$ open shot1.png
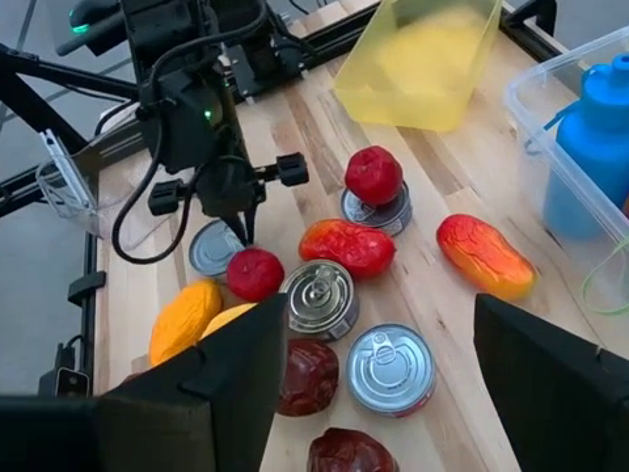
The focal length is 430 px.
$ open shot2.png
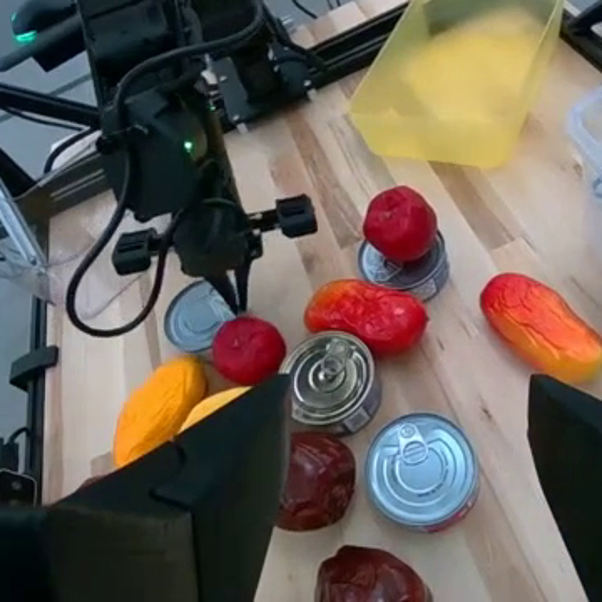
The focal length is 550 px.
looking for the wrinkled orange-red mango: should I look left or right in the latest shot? right
